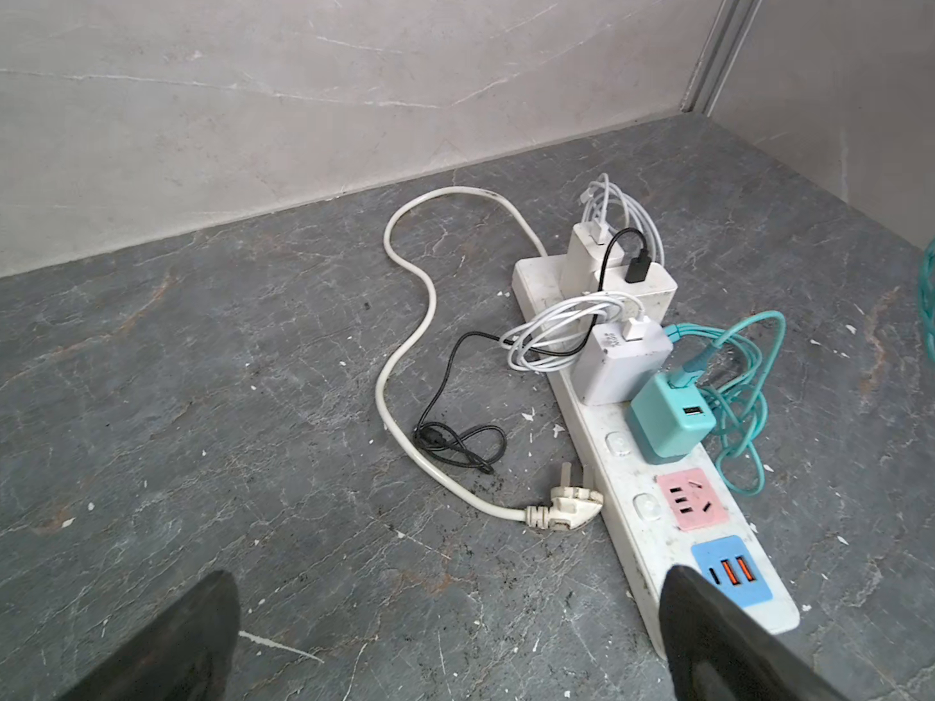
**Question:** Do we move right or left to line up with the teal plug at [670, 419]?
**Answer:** right

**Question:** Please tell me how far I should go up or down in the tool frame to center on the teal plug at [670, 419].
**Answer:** 64 mm down

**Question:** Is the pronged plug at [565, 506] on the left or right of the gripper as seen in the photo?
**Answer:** right

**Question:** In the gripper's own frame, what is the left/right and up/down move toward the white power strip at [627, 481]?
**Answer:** 117 mm to the right, 110 mm down

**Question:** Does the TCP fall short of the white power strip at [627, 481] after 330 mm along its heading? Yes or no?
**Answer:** no

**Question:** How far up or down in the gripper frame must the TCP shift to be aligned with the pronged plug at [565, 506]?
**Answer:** 120 mm down

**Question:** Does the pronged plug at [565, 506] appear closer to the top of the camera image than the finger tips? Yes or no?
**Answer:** yes

